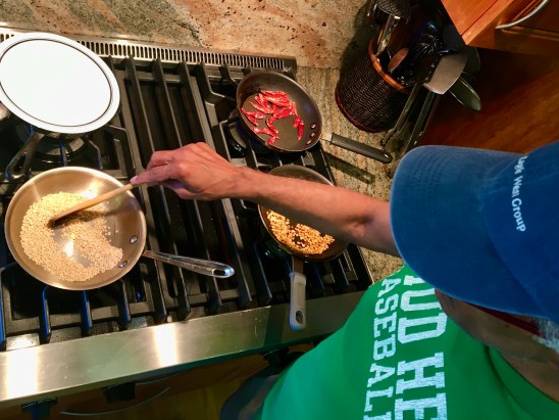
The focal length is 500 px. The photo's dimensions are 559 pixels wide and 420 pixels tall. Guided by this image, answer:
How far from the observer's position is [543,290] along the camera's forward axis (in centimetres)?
54

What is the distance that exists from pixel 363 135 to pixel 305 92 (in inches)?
10.8

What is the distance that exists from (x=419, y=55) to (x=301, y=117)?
0.36m

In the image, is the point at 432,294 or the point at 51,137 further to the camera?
the point at 51,137

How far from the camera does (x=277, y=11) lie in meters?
1.46

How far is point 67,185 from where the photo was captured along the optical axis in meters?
1.07

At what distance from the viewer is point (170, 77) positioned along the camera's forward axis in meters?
1.32

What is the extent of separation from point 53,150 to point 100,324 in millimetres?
394

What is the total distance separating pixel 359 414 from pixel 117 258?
0.58 meters

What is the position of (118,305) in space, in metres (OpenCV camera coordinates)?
(-0.33, 0.19, 1.02)

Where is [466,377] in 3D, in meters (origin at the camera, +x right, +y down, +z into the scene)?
(0.24, 0.22, 0.65)

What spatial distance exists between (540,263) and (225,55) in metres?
1.08

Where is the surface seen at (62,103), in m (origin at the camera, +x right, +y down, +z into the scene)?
(-0.46, -0.22, 1.05)

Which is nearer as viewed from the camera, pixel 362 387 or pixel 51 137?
pixel 362 387

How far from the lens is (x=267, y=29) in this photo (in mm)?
1469

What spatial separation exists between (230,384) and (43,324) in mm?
1015

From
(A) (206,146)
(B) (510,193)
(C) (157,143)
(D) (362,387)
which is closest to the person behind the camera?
(B) (510,193)

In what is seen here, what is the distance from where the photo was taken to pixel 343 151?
151 cm

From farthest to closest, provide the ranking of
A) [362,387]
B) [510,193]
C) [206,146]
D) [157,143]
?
[157,143]
[206,146]
[362,387]
[510,193]

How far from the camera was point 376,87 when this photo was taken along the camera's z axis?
142 centimetres

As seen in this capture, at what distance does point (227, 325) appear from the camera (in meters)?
1.11

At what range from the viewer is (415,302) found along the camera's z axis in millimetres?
794

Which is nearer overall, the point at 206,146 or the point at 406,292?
the point at 406,292
